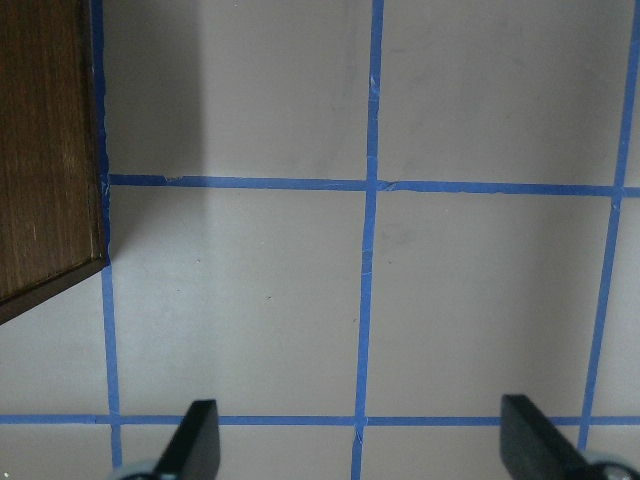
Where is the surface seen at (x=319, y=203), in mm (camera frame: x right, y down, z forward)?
(-2, -34, 436)

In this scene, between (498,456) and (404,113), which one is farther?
(498,456)

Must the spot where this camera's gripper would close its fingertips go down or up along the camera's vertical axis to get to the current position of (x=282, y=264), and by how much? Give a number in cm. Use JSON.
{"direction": "up", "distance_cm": 3.4}

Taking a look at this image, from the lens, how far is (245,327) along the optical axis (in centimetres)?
45.3

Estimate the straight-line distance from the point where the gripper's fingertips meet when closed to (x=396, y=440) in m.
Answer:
0.357

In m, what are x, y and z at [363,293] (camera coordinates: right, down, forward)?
(0.040, 0.052, 0.452)

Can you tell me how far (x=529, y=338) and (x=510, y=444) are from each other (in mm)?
364

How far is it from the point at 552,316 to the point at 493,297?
0.064 meters

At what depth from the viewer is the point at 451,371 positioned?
0.468 m

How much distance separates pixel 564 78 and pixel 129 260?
1.432 ft

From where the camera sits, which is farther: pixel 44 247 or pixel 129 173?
pixel 129 173

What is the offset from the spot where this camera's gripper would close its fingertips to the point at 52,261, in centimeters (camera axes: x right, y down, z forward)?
(-21.3, -4.2, 18.7)

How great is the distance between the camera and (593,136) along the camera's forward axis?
1.424ft

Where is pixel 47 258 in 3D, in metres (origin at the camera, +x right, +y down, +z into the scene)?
(-0.202, 0.014, 0.341)

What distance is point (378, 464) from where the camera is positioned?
482 millimetres

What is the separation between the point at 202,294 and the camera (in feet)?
1.463

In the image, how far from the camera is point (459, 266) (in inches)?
17.73

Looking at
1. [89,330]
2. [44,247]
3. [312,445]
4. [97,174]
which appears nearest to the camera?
[44,247]

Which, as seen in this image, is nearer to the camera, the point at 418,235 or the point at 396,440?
the point at 418,235

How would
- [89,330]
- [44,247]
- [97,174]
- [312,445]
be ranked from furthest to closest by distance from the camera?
[312,445]
[89,330]
[97,174]
[44,247]

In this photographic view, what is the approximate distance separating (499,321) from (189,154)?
33.8cm

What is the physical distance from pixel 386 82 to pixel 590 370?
1.162 feet

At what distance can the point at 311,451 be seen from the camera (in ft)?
1.565

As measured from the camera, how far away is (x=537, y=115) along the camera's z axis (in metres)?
0.429

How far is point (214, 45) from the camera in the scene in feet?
1.342

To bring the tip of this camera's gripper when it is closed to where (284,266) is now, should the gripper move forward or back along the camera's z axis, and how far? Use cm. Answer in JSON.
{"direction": "forward", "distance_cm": 28.4}

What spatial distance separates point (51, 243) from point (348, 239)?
24.6 centimetres
